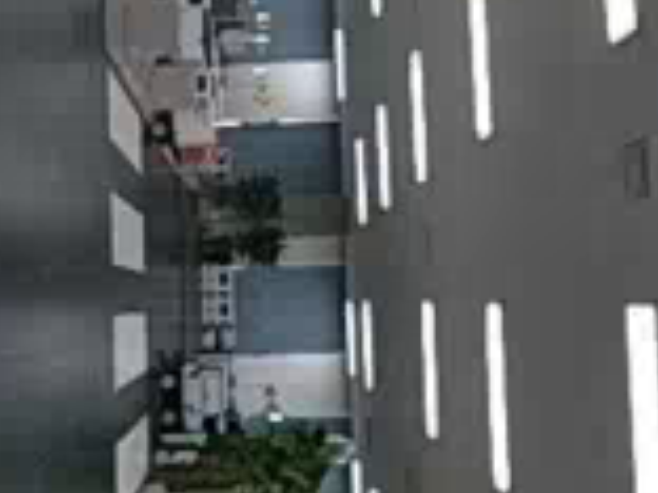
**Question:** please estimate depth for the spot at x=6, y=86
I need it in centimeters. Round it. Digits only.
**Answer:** 386

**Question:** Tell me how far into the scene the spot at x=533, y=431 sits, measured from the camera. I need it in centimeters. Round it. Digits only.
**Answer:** 587

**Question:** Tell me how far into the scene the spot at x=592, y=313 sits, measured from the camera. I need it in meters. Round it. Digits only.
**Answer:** 4.87

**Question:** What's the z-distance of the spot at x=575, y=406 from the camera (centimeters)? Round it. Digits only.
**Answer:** 515

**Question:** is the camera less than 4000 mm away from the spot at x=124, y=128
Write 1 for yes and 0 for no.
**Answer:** 0

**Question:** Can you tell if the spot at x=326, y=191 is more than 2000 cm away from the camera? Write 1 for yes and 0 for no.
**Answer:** 0

